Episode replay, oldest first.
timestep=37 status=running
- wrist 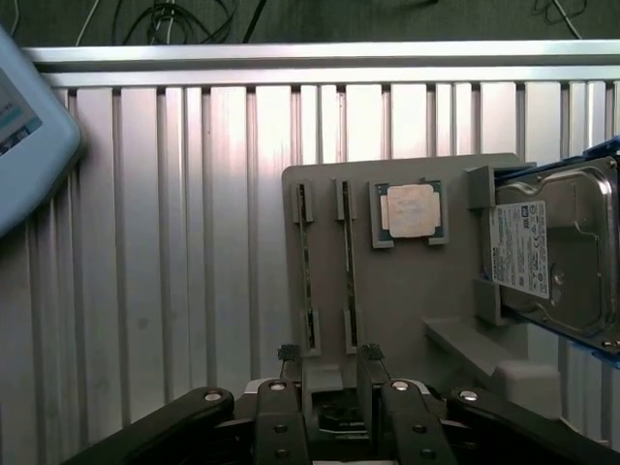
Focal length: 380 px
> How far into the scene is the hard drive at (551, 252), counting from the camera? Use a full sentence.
The range from the camera to the hard drive at (551, 252) is 23.0 cm.
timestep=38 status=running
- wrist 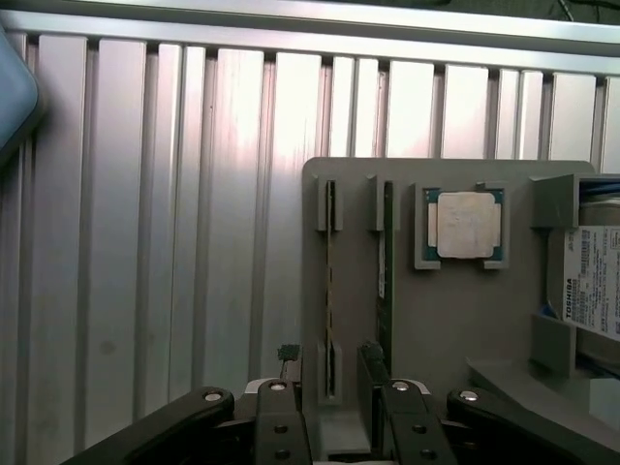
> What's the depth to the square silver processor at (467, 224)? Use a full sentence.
The distance from the camera to the square silver processor at (467, 224) is 24.9 cm.
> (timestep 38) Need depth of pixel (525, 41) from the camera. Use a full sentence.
Pixel (525, 41) has a depth from the camera of 27.2 cm.
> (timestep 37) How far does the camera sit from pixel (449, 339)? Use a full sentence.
Measured from the camera, pixel (449, 339) is 28.5 cm away.
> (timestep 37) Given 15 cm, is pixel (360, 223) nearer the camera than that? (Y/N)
N
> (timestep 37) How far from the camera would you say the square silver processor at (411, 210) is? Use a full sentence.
The estimated depth of the square silver processor at (411, 210) from the camera is 31.7 cm.
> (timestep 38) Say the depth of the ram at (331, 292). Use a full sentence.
The ram at (331, 292) appears at a camera distance of 25.6 cm.
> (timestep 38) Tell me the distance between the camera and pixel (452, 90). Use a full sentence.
The camera depth at pixel (452, 90) is 26.9 cm.
